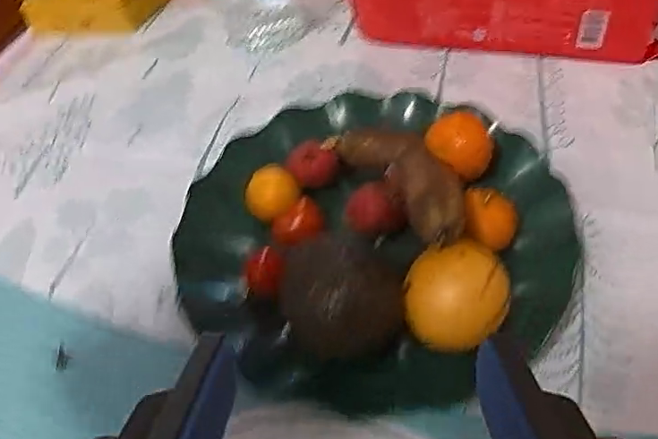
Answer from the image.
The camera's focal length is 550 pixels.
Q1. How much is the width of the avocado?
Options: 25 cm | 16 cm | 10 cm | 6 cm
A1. 6 cm

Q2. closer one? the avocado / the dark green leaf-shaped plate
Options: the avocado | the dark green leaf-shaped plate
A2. the avocado

